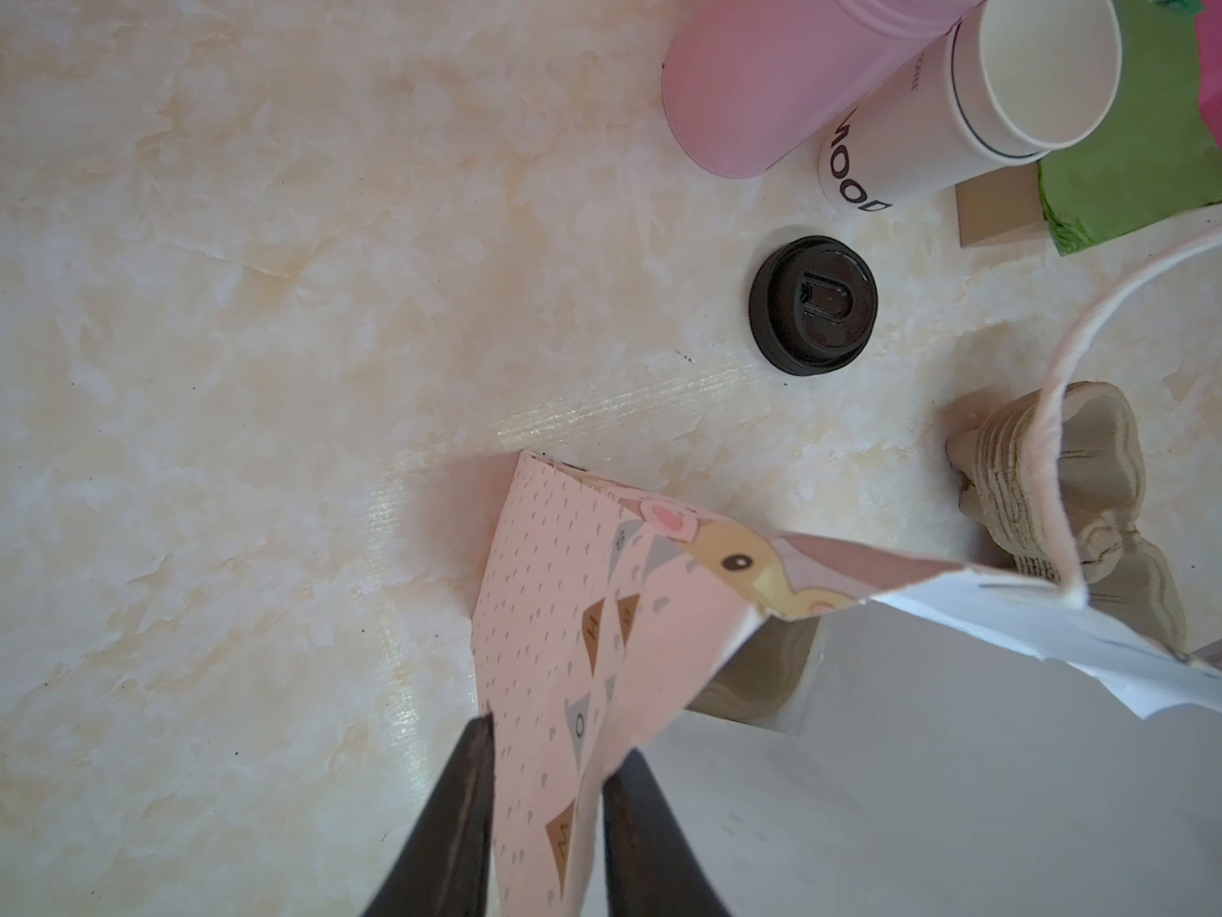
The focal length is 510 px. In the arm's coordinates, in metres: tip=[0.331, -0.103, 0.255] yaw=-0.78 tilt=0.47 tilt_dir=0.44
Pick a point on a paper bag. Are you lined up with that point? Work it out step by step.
Paper bag: at (631, 584)
Spot straight below the gripper: (475, 523)
Gap right in the picture ~ 0.021 m
Gap up in the picture ~ 0.024 m, after correcting for the viewing angle (in raw pixels, the point is below the landing spot)
Picture right, in the arm's axes = (cos(yaw), sin(yaw)) = (cos(-0.78), sin(-0.78)) = (0.711, -0.703)
Picture up, in the arm's axes = (-sin(yaw), cos(yaw)) = (0.703, 0.711)
Move = gap right * picture right + gap up * picture up = 0.021 * (0.711, -0.703) + 0.024 * (0.703, 0.711) = (0.032, 0.002) m
Target = tip + move = (0.331, -0.103) + (0.032, 0.002) = (0.363, -0.101) m
Length of the move = sqrt(0.032**2 + 0.002**2) = 0.032 m
Lined up (within 0.02 m)? 0.032 >= 0.02, so no
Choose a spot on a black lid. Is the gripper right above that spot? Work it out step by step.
Black lid: at (814, 294)
Spot straight below the gripper: (475, 523)
Gap right in the picture ~ 0.230 m
Gap up in the picture ~ 0.142 m
Picture right, in the arm's axes = (cos(yaw), sin(yaw)) = (cos(-0.78), sin(-0.78)) = (0.711, -0.703)
Picture up, in the arm's axes = (-sin(yaw), cos(yaw)) = (0.703, 0.711)
Move = gap right * picture right + gap up * picture up = 0.230 * (0.711, -0.703) + 0.142 * (0.703, 0.711) = (0.263, -0.061) m
Target = tip + move = (0.331, -0.103) + (0.263, -0.061) = (0.594, -0.164) m
Length of the move = sqrt(0.263**2 + (-0.061)**2) = 0.270 m
Lined up (within 0.02 m)? 0.270 >= 0.02, so no
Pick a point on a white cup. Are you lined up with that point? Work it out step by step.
White cup: at (1008, 90)
Spot straight below the gripper: (475, 523)
Gap right in the picture ~ 0.259 m
Gap up in the picture ~ 0.211 m
Picture right, in the arm's axes = (cos(yaw), sin(yaw)) = (cos(-0.78), sin(-0.78)) = (0.711, -0.703)
Picture up, in the arm's axes = (-sin(yaw), cos(yaw)) = (0.703, 0.711)
Move = gap right * picture right + gap up * picture up = 0.259 * (0.711, -0.703) + 0.211 * (0.703, 0.711) = (0.332, -0.032) m
Target = tip + move = (0.331, -0.103) + (0.332, -0.032) = (0.663, -0.135) m
Length of the move = sqrt(0.332**2 + (-0.032)**2) = 0.334 m
Lined up (within 0.02 m)? 0.334 >= 0.02, so no
